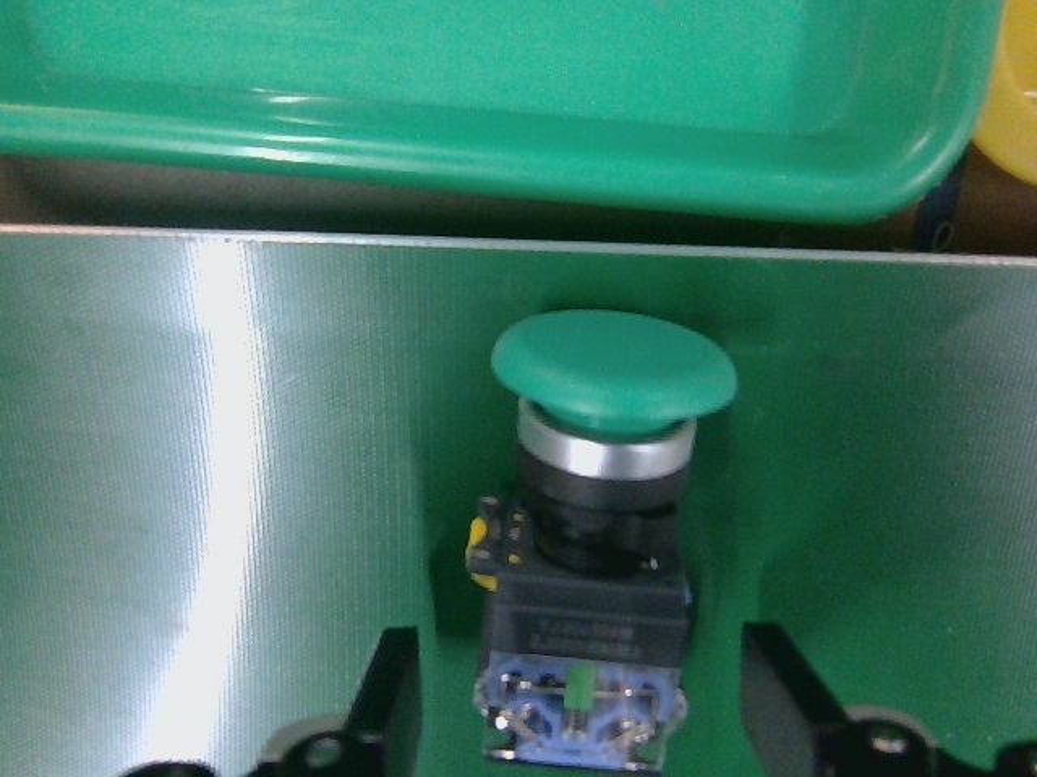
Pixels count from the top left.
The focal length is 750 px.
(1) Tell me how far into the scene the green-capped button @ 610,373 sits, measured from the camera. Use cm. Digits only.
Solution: 11.8
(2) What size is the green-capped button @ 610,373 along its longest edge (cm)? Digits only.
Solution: 3.9
